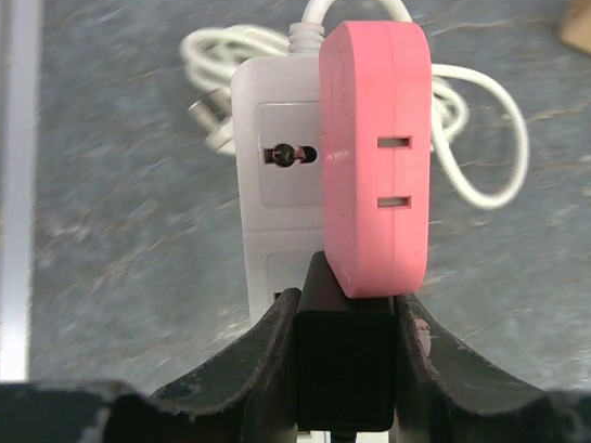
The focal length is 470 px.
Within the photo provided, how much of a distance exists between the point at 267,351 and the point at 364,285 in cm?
2.8

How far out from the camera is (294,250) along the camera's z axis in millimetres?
154

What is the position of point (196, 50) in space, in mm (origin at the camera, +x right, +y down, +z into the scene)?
(-60, -106, 304)

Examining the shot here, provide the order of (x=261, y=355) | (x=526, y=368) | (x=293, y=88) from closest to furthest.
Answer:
1. (x=261, y=355)
2. (x=293, y=88)
3. (x=526, y=368)

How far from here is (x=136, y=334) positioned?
29.6 cm

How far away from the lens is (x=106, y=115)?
1.012 feet

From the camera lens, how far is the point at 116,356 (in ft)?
0.965

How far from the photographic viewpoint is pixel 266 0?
0.318 metres

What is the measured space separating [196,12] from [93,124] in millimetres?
97

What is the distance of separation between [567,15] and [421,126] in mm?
303

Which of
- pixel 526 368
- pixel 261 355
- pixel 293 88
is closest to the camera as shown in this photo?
pixel 261 355

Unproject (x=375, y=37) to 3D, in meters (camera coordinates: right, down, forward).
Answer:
(0.017, -0.038, 0.097)

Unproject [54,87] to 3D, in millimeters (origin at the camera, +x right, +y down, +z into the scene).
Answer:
(-146, -82, 310)

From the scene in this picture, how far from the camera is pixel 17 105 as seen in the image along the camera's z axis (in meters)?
0.310

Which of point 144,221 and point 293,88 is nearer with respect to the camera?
point 293,88

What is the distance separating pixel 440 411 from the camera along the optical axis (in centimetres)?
5.5

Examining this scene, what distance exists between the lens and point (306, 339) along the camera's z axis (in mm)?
111

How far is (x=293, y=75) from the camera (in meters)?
0.144

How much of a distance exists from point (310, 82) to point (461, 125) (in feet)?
0.645

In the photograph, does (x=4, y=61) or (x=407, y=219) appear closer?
(x=407, y=219)

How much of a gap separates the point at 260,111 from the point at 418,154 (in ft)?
0.211

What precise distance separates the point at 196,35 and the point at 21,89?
0.112 metres

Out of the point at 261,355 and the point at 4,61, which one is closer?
the point at 261,355
